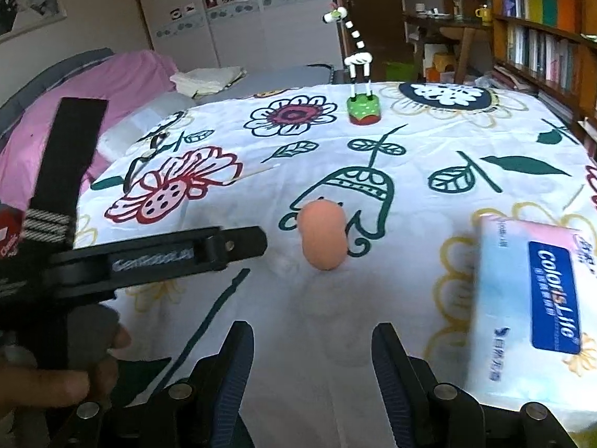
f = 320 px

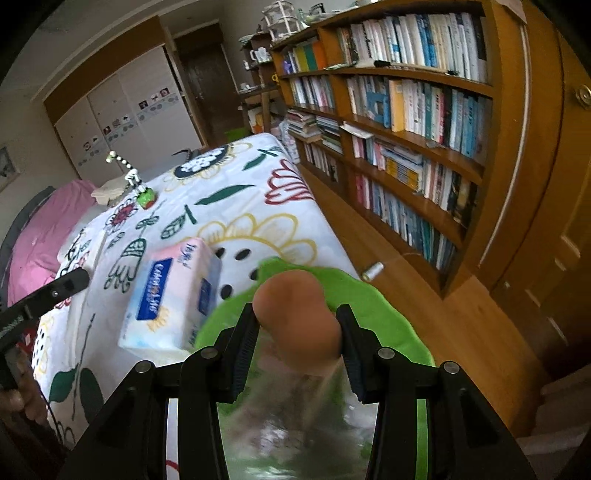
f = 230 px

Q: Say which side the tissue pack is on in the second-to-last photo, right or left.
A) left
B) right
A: B) right
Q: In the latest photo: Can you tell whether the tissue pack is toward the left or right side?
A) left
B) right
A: A) left
